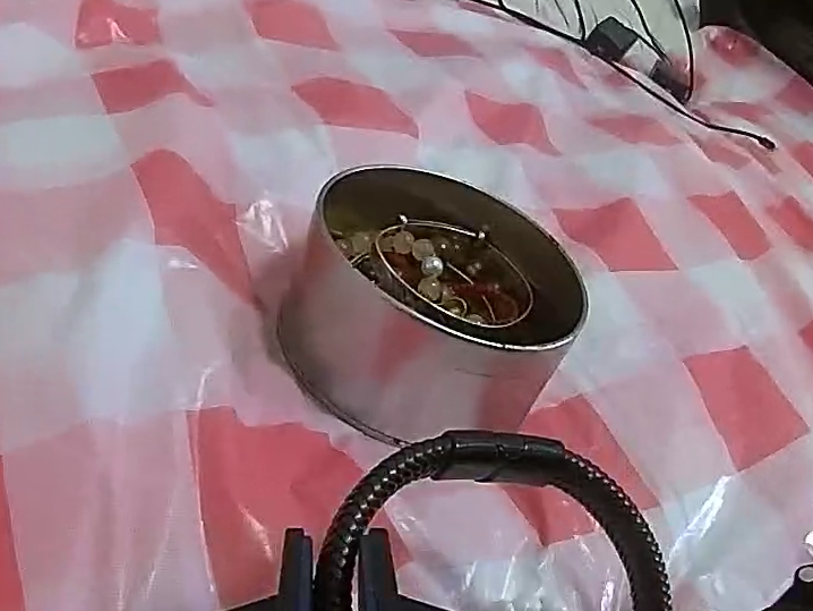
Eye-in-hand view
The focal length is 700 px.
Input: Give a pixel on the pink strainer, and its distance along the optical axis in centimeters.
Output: No pink strainer in view, so I can't say.
Input: Give a pixel on a tin, and its distance along the optical axis in centimeters.
Output: (430, 316), 19.9 centimeters
